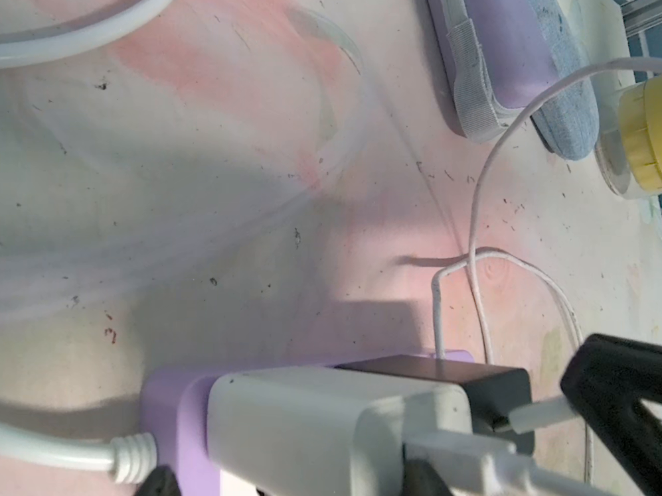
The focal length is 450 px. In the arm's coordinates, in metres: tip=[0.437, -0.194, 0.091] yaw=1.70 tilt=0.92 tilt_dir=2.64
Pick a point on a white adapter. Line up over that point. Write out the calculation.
White adapter: pixel (307, 430)
Spot straight below the gripper: (241, 450)
Offset right in the picture ≈ 0.005 m
Offset up in the picture ≈ 0.006 m
Picture right, in the arm's axes = (cos(yaw), sin(yaw)) = (cos(1.70), sin(1.70)) = (-0.129, 0.992)
Picture up, in the arm's axes = (-sin(yaw), cos(yaw)) = (-0.992, -0.129)
Move = offset right × picture right + offset up × picture up = 0.005 × (-0.129, 0.992) + 0.006 × (-0.992, -0.129) = (-0.007, 0.004) m
Goal = tip + move = (0.437, -0.194) + (-0.007, 0.004) = (0.430, -0.190) m
Distance to move = √((-0.007)² + 0.004²) = 0.008 m
Lined up to begin with (within 0.02 m)? 0.008 < 0.02, so yes
